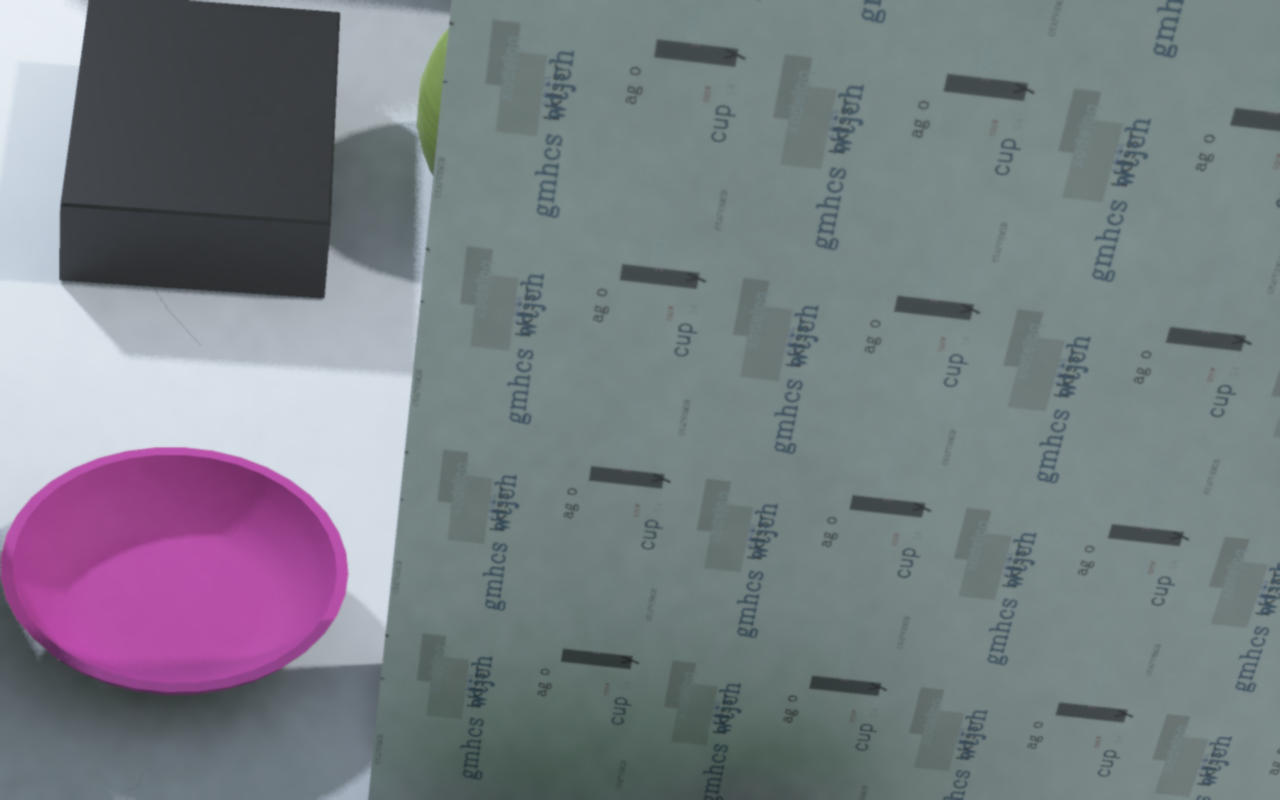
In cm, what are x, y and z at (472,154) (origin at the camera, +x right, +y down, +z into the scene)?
(-3.4, -5.0, 70.8)

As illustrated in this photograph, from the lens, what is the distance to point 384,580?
0.907 meters

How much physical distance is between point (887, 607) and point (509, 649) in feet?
0.289

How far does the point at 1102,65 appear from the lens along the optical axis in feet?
2.258

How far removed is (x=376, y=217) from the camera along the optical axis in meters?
1.016

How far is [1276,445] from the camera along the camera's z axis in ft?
2.475

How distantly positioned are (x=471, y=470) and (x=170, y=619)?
14.7cm

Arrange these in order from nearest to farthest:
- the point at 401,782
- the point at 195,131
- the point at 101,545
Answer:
the point at 401,782 < the point at 101,545 < the point at 195,131

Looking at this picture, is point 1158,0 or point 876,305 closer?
point 1158,0

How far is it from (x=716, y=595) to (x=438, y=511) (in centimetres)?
6.7

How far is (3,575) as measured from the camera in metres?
0.868

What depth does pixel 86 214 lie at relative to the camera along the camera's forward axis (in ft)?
3.156

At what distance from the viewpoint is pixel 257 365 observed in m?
0.963

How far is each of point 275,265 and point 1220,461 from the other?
321mm

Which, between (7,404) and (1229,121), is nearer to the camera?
(1229,121)

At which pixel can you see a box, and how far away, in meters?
(202, 148), 0.985 meters

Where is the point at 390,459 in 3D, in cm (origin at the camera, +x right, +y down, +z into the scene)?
(-6.8, 1.6, 94.1)

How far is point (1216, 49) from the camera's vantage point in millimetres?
685
